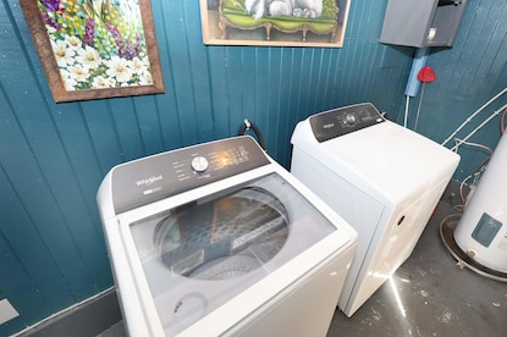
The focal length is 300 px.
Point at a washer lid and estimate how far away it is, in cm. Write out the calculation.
Pixel: (222, 259)
Endpoints: (142, 300), (315, 208)
Apparent size = √((315 − 142)² + (300 − 208)²) = 196 px
Actual size ≈ 60.5 cm
Depth = focal length × actual size / apparent size = 300 × 60.5 / 196 = 92.6 cm
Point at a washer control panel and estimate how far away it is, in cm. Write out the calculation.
Pixel: (182, 171)
Endpoints: (113, 191), (260, 148)
Apparent size = √((260 − 113)² + (191 − 148)²) = 153 px
Actual size ≈ 56.2 cm
Depth = focal length × actual size / apparent size = 300 × 56.2 / 153 = 110.2 cm
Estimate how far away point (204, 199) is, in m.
1.082
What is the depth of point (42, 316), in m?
1.245
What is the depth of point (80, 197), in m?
1.160
